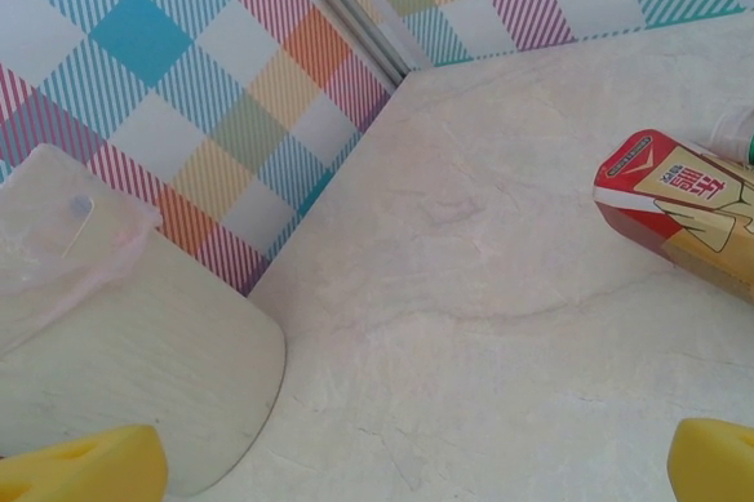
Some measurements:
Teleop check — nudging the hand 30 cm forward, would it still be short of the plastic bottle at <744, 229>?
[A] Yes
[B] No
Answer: B
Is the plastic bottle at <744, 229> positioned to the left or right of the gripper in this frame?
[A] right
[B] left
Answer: A
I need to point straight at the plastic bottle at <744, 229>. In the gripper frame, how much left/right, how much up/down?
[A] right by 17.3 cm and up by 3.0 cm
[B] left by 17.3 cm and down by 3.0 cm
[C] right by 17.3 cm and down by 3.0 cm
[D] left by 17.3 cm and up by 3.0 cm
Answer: C
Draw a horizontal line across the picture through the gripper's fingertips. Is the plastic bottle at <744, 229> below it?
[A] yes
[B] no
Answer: B
